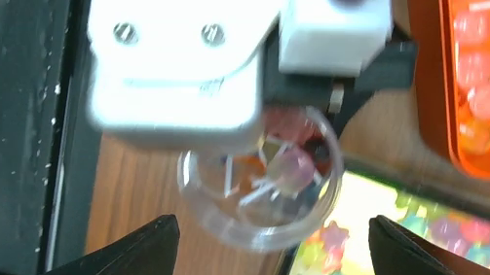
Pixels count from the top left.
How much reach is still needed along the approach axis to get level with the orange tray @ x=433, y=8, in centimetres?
11.5
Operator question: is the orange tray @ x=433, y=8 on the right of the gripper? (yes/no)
yes
